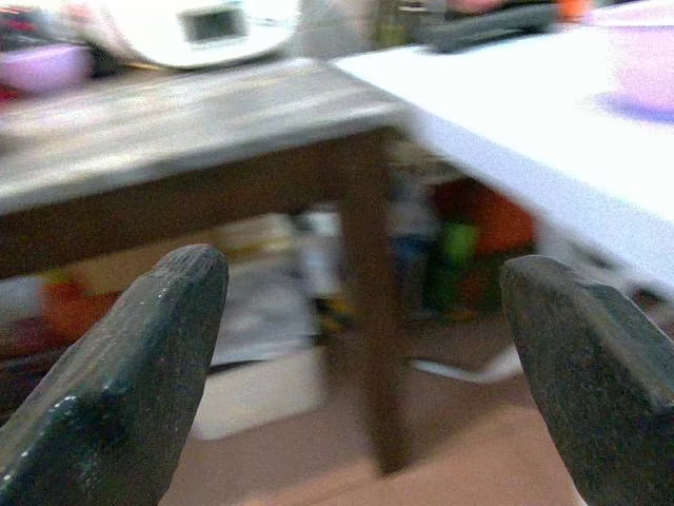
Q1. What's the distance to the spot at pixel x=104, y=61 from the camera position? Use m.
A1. about 0.831 m

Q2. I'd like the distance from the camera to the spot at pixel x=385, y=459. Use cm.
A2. about 80.4 cm

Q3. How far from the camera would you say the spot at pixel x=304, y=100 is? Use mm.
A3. about 475 mm

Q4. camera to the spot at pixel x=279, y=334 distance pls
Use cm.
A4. about 83.3 cm

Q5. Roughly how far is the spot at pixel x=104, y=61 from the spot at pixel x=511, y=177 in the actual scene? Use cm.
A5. about 83.1 cm

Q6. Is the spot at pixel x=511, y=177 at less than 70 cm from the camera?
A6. yes

